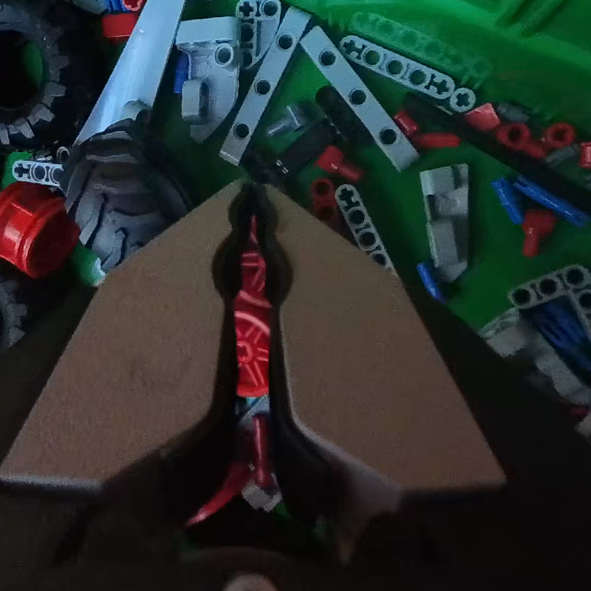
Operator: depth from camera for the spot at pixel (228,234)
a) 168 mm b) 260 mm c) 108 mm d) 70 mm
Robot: c)
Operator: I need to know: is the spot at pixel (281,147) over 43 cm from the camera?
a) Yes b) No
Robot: b)
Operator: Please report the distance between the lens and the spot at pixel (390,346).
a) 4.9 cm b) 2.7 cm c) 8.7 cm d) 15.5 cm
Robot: c)
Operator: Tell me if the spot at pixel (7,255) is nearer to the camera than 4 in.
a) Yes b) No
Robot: b)
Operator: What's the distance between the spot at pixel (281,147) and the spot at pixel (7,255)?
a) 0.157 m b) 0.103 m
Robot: b)
